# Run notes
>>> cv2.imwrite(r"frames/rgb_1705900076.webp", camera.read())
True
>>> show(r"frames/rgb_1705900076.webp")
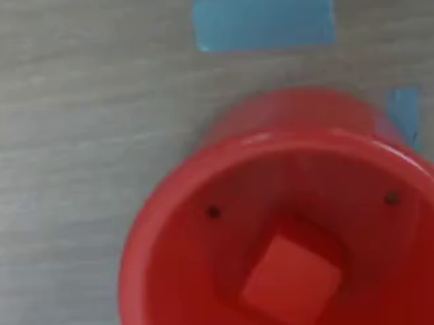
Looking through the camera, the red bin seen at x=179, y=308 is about 0.238 m away.
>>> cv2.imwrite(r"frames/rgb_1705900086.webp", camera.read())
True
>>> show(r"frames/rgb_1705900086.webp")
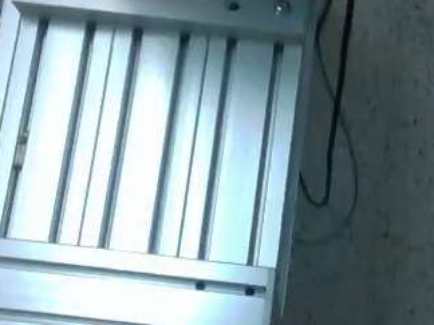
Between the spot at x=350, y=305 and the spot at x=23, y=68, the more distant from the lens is the spot at x=350, y=305.
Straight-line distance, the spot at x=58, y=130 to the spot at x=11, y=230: 0.067 m.
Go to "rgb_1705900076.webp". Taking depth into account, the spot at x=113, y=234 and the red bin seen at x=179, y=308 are 0.056 m apart.
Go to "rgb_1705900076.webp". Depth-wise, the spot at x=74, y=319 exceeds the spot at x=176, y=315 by 0.063 m.
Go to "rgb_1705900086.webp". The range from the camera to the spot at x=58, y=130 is 0.515 m.
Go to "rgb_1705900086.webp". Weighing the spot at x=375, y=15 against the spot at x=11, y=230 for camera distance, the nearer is the spot at x=11, y=230.
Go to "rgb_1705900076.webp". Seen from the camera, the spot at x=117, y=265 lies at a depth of 0.289 m.
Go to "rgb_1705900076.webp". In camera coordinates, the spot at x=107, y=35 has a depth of 0.262 m.
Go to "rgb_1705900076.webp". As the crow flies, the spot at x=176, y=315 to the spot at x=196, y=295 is 0.019 m.
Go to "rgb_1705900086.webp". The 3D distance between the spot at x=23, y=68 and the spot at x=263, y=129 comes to 0.155 m.
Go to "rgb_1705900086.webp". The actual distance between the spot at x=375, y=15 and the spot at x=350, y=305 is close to 0.484 m.
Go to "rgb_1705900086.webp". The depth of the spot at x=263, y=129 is 0.504 m.
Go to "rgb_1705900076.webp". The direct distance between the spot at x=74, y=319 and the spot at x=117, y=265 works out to 0.027 m.
